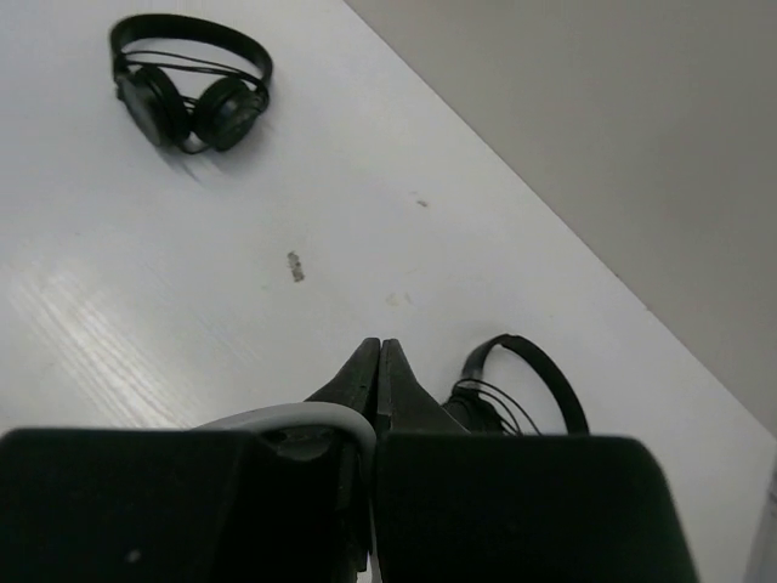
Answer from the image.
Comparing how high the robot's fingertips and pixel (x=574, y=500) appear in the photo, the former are higher.
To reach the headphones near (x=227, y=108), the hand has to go left.
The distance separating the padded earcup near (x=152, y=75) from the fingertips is 15.1 in.
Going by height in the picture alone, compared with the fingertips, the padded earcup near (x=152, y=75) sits higher.
